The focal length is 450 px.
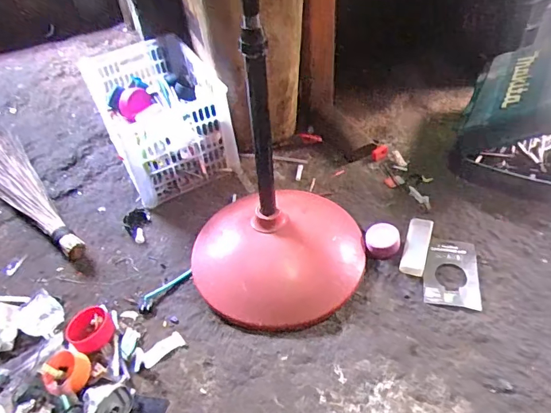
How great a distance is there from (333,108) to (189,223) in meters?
0.577

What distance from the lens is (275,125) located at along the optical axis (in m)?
1.286

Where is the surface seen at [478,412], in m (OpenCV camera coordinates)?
(0.358, 0.363, 0.790)

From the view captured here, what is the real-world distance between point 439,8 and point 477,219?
779 mm

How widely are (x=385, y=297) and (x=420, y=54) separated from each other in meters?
0.934

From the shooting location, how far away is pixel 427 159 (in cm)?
123.6

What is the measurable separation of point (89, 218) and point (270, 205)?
0.477 meters

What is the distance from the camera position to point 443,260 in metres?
1.022

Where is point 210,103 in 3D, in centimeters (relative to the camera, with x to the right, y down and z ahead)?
(-16.2, -25.5, 111.4)

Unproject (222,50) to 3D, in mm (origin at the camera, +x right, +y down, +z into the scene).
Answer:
(-124, -365, 1053)

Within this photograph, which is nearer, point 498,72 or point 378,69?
point 498,72

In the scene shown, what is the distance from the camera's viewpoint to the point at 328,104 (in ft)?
4.459

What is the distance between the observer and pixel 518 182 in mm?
1131

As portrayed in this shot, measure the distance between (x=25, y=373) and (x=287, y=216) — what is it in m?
0.591

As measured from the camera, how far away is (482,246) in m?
1.051

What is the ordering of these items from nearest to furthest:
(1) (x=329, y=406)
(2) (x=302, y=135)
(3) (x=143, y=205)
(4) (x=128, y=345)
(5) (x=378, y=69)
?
(1) (x=329, y=406), (4) (x=128, y=345), (3) (x=143, y=205), (2) (x=302, y=135), (5) (x=378, y=69)

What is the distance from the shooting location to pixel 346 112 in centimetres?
139.0

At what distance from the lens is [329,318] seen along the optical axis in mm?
949

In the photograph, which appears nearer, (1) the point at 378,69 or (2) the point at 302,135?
(2) the point at 302,135

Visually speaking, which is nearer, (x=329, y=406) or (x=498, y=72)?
(x=329, y=406)

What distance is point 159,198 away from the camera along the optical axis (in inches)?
47.00

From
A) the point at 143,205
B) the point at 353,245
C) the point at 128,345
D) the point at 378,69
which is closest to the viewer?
the point at 128,345

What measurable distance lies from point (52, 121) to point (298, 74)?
0.792 metres
